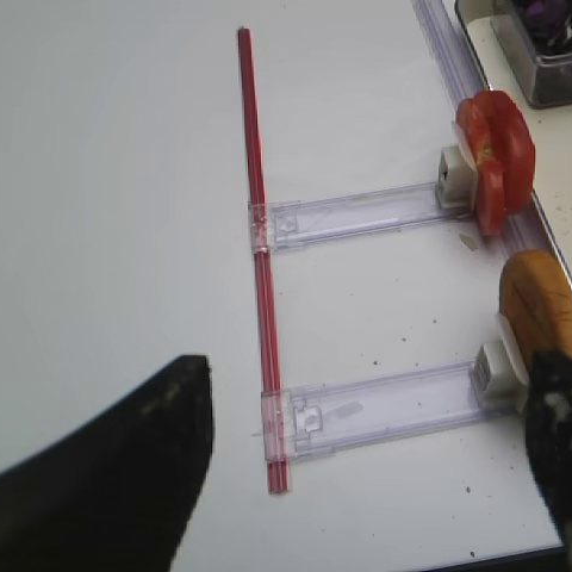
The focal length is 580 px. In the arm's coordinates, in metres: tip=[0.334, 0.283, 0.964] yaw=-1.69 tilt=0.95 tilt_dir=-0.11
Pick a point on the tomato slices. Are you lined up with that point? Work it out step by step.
Tomato slices: pixel (497, 173)
Spot straight below the gripper: (372, 540)
Offset right in the picture: about 0.078 m
Offset up in the picture: about 0.188 m
Picture right, in the arm's axes = (cos(yaw), sin(yaw)) = (cos(-1.69), sin(-1.69)) = (-0.119, -0.993)
Picture up, in the arm's axes = (-sin(yaw), cos(yaw)) = (0.993, -0.119)
Move = offset right * picture right + offset up * picture up = 0.078 * (-0.119, -0.993) + 0.188 * (0.993, -0.119) = (0.177, -0.100) m
New position = tip + move = (0.334, 0.283) + (0.177, -0.100) = (0.511, 0.183) m
Distance to move = sqrt(0.177^2 + (-0.100)^2) = 0.203 m
Lined up (within 0.02 m)? 0.203 >= 0.02, so no
